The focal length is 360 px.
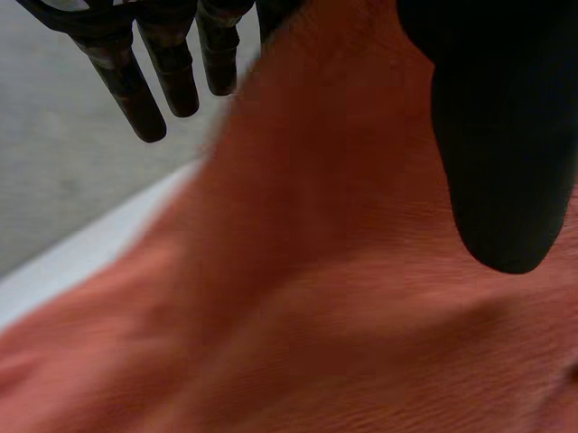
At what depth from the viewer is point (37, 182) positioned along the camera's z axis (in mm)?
550

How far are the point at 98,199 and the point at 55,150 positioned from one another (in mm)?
104

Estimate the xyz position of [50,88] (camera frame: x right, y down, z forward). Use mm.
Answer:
(-389, -213, 570)

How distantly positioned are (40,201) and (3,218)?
0.054 metres

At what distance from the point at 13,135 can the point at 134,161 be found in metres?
0.192

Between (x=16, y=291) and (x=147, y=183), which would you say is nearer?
(x=16, y=291)

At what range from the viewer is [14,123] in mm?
530

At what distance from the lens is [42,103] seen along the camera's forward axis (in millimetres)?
561

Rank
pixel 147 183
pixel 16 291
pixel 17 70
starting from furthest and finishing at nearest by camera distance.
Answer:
pixel 147 183 → pixel 17 70 → pixel 16 291

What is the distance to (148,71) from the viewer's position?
0.711m

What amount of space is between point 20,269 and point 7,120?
0.223 metres

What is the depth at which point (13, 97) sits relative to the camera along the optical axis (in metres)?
0.531

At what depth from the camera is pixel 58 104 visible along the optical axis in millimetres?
578

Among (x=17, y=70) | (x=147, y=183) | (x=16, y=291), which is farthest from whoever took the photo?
(x=147, y=183)

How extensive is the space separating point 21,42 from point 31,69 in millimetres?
40

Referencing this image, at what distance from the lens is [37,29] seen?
560mm

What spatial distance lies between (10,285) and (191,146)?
1.441ft

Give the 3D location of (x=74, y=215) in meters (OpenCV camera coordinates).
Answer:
(-0.363, -0.007, 0.593)

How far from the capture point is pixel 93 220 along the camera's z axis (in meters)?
0.616

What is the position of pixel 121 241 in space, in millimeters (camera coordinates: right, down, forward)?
(-213, 28, 447)

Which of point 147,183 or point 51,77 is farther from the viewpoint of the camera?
point 147,183

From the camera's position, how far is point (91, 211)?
2.015ft
